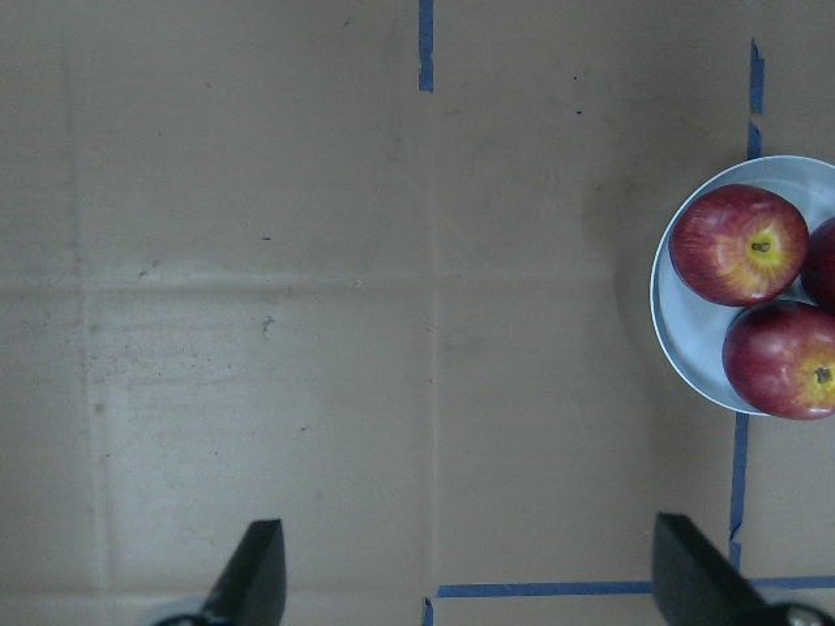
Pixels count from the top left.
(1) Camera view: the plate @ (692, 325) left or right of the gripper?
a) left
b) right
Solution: b
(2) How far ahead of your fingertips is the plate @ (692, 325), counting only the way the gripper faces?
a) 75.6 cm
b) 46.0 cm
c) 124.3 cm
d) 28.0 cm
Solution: d
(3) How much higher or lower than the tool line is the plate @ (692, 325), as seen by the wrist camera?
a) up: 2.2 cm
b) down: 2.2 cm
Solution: a
